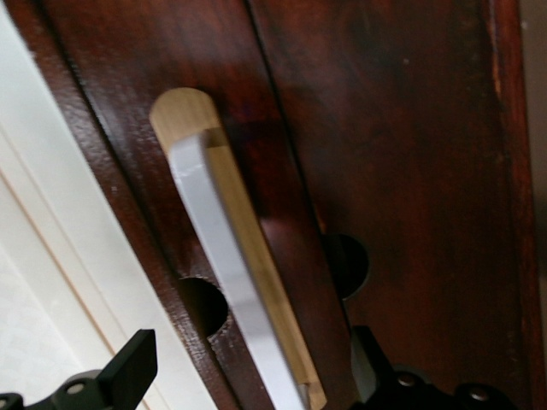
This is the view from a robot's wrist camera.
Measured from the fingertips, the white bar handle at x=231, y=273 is three centimetres away.
